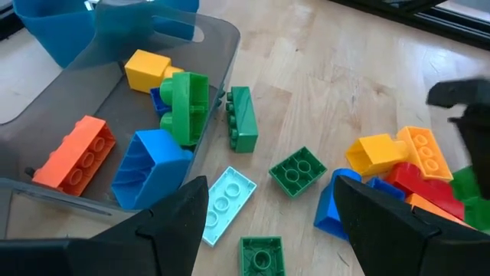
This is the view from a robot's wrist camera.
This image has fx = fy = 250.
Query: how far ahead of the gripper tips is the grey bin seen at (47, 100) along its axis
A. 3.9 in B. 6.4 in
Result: A.
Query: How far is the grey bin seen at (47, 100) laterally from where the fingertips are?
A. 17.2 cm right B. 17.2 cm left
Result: B.
